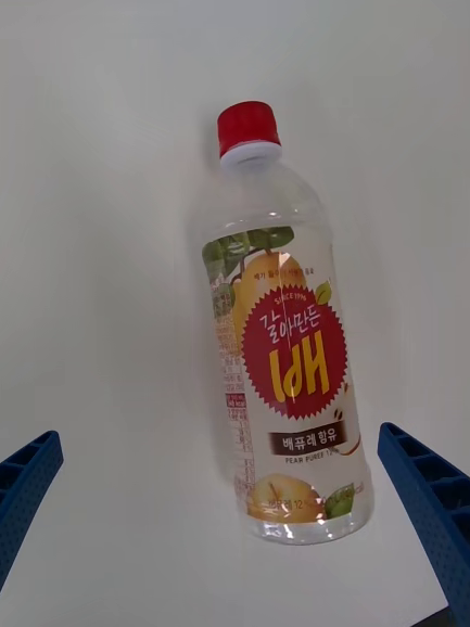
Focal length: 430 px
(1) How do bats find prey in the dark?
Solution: Many bats use echolocation, listening for echoes of their own calls.
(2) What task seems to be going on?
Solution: picking up a bottle
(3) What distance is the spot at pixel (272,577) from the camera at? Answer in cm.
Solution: around 22.7cm
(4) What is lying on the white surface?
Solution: a clear plastic bottle with a red cap
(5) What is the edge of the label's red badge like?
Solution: The red badge has a jagged, zigzag edge.
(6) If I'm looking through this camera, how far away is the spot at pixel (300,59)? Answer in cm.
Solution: around 26.2cm
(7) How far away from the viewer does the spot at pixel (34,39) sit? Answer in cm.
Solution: around 26.0cm
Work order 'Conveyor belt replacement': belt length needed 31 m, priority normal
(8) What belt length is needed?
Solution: 31 m
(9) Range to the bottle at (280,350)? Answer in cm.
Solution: around 18.6cm
